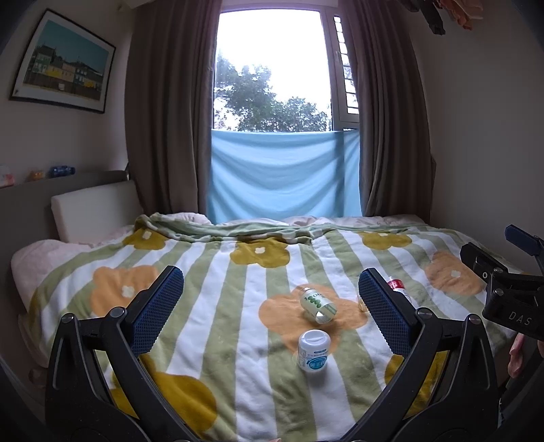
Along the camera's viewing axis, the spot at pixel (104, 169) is 99.5 cm out.
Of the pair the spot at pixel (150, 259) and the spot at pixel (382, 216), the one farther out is the spot at pixel (382, 216).
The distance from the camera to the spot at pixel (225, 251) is 86.0 cm.
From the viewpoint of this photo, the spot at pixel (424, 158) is 118.9 cm away.
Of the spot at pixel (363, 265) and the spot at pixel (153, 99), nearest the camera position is the spot at pixel (363, 265).
